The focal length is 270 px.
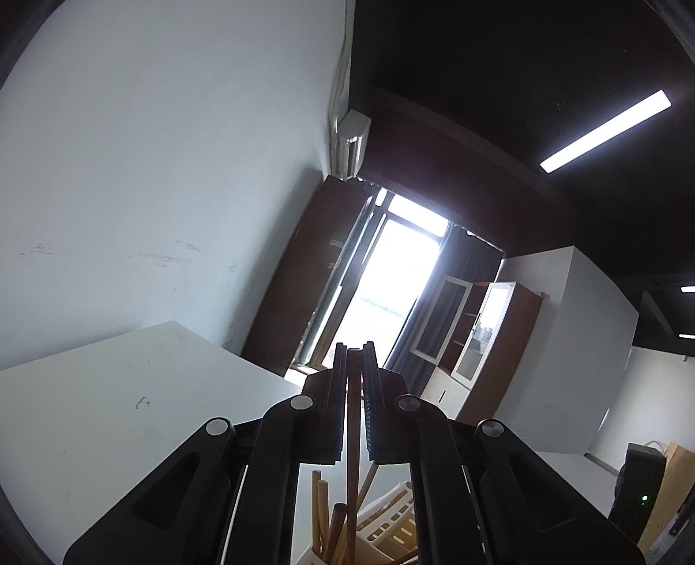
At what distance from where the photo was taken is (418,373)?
3124 millimetres

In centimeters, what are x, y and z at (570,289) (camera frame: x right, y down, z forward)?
(203.1, 6.1, 185.7)

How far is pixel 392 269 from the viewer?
3393 mm

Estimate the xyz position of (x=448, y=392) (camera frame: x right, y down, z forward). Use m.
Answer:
(0.999, 1.093, 2.403)

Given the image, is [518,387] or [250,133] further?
[518,387]

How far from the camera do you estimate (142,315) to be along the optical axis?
28.43 inches

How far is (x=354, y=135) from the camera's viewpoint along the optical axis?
1920 mm

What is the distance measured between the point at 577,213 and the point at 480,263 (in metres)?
1.48

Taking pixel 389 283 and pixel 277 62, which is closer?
pixel 277 62

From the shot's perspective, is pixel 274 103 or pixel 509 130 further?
pixel 509 130

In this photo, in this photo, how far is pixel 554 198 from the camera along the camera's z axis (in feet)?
7.05

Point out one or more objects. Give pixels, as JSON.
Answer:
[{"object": "reddish-brown chopstick", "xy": [353, 418]}]

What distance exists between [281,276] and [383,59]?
2108 millimetres

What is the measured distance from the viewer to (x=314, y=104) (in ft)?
4.26

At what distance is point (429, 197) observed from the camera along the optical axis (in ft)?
10.18

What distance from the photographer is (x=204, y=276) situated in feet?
3.58

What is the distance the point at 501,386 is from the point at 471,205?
82.08 inches

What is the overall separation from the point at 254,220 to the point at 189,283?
1.777 feet
